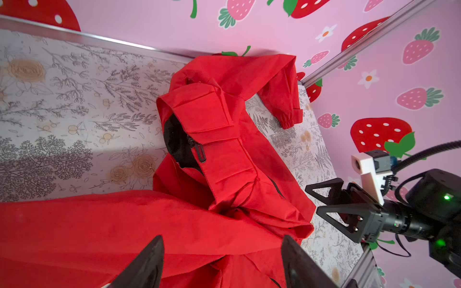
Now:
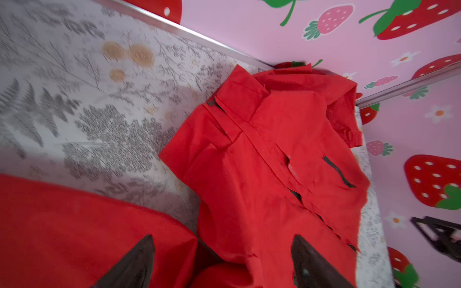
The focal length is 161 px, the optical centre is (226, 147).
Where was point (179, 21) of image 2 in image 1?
[79, 28]
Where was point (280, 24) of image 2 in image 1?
[190, 17]
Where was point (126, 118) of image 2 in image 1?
[13, 141]
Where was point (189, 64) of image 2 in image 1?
[95, 71]
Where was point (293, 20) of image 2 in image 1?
[202, 11]
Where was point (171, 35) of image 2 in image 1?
[66, 44]
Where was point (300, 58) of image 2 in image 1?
[228, 47]
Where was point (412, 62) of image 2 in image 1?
[335, 35]
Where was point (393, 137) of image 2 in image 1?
[337, 108]
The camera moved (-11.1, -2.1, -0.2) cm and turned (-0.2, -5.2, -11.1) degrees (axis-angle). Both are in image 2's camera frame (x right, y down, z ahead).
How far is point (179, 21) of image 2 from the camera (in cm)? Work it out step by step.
In image 1: (79, 28)
Lens distortion: small, but non-square pixels can throw off triangulation
Depth by eye: about 32.6 cm
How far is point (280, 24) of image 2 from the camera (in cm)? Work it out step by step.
In image 1: (190, 17)
Lens distortion: small, but non-square pixels can throw off triangulation
Depth by eye: about 34.8 cm
